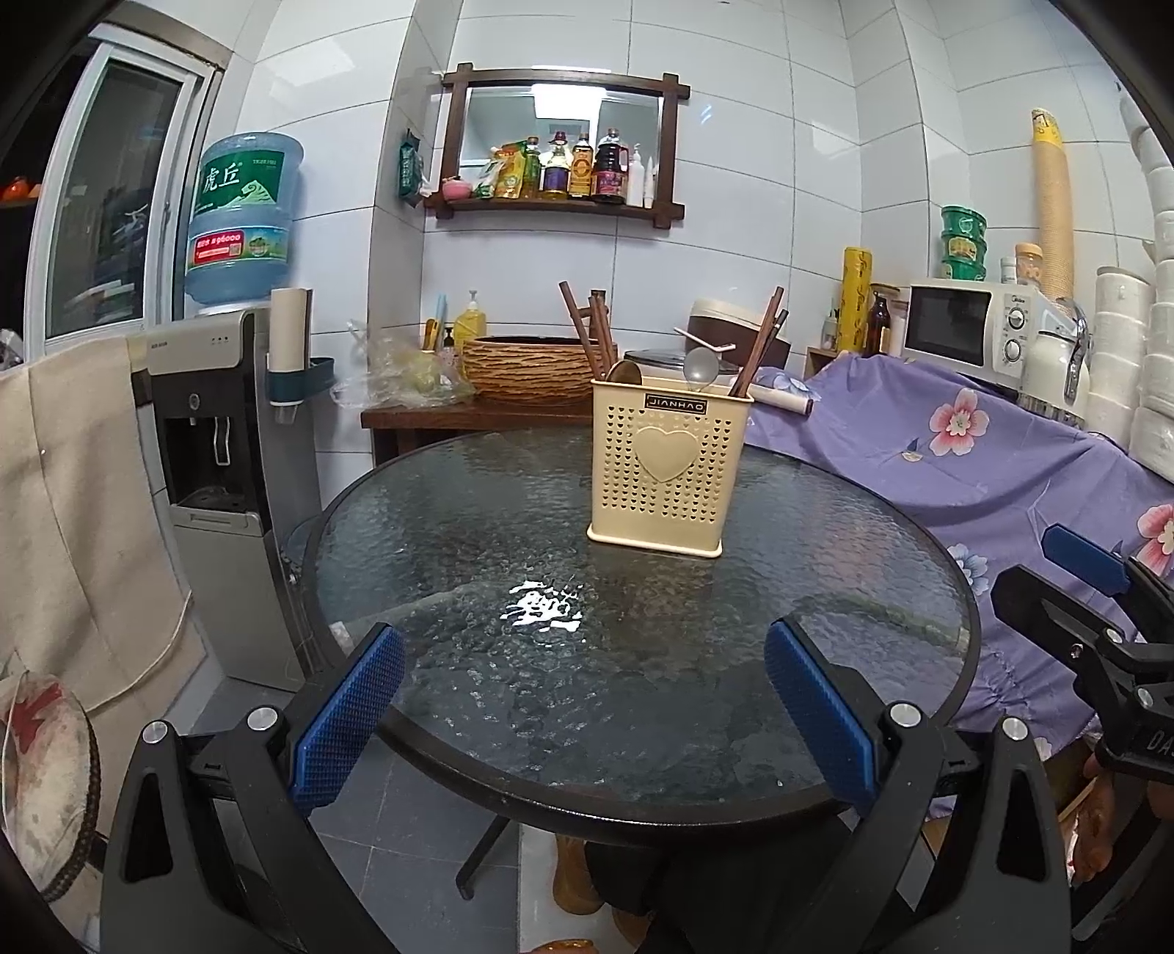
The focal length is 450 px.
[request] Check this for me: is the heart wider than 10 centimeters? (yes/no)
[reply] No
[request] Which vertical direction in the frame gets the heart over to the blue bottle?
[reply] Up
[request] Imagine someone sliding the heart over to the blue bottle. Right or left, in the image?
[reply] Left
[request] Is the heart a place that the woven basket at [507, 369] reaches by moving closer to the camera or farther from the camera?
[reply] Closer
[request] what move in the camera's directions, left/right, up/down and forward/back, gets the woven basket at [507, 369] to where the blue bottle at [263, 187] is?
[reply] Left: 49.1 centimeters, up: 35.7 centimeters, back: 37.1 centimeters
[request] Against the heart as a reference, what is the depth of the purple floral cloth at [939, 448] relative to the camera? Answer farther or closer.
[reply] Farther
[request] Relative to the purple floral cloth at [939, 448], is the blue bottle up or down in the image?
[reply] Up
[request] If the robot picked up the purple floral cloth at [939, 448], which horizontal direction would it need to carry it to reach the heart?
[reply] Left
